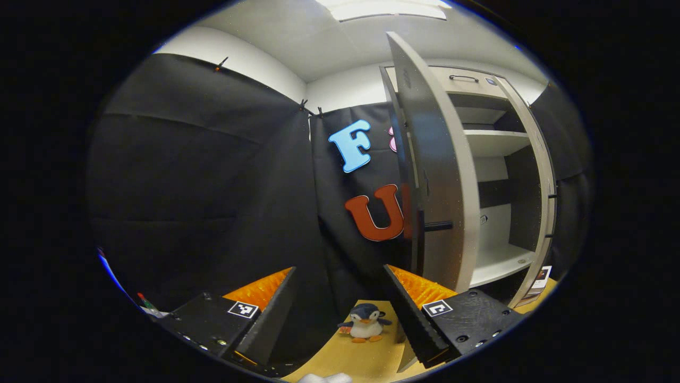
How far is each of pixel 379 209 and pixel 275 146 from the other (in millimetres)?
684

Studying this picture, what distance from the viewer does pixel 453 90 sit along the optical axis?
1.025 feet

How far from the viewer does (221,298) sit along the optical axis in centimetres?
6.5

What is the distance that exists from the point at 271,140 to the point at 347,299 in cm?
121.2

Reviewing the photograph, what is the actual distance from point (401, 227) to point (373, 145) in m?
0.581

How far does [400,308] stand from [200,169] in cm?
64.0

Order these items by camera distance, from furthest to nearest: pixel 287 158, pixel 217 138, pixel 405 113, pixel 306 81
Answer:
pixel 306 81, pixel 287 158, pixel 217 138, pixel 405 113

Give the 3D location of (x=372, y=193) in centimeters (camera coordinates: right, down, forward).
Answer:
(17.0, -0.8, 99.3)

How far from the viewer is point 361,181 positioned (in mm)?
1017

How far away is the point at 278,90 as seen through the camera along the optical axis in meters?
1.127

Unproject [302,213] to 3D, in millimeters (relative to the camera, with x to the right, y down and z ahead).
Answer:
(-219, 110, 884)

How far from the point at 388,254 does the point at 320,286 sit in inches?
19.04

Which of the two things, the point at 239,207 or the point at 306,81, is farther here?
the point at 306,81

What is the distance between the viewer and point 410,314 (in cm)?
6.8

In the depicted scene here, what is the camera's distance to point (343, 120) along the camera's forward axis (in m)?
1.047

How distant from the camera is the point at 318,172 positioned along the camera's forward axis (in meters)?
1.047

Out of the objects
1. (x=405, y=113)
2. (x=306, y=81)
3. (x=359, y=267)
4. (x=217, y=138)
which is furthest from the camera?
(x=306, y=81)

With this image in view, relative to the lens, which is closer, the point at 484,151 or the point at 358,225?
the point at 484,151

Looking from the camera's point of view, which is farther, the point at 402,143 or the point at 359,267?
the point at 359,267

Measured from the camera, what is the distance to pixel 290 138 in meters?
0.845

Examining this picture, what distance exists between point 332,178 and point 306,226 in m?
0.362

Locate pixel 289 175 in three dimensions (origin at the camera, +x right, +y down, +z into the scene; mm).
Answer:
(-270, -106, 824)

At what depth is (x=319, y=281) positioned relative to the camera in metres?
0.918
